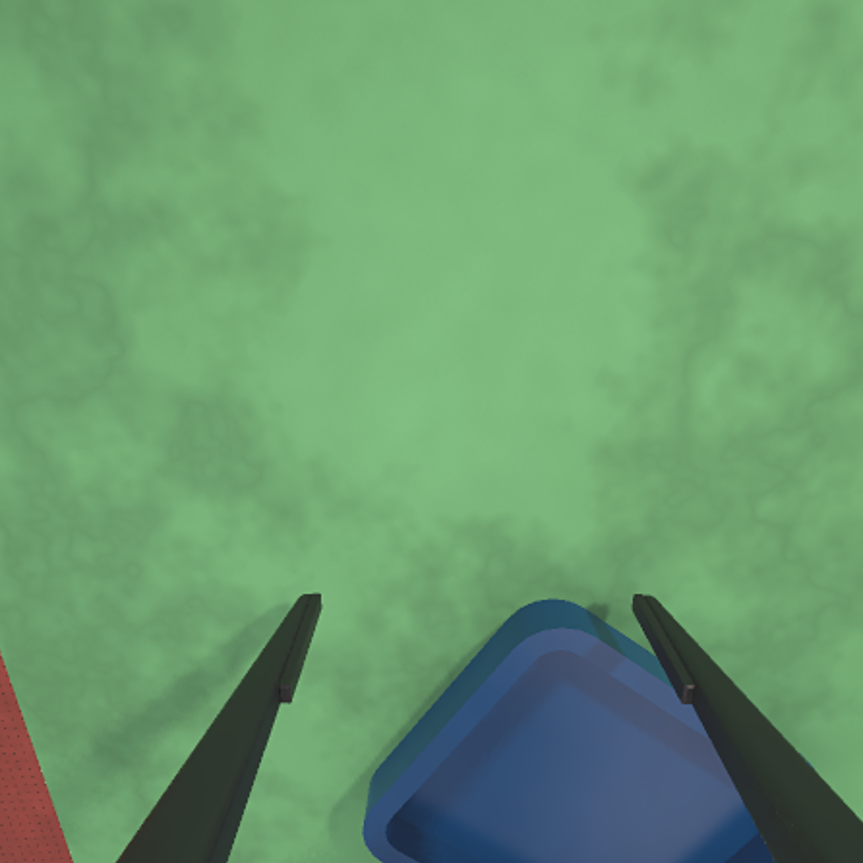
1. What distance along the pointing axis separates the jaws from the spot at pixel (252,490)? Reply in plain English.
That'd be 0.4in.
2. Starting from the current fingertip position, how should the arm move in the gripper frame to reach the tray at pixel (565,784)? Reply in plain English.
Roughly 1.1in right, 2.5in down and 0.1in forward.
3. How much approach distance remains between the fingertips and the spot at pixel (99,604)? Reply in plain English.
The spot at pixel (99,604) is 0.4in ahead.
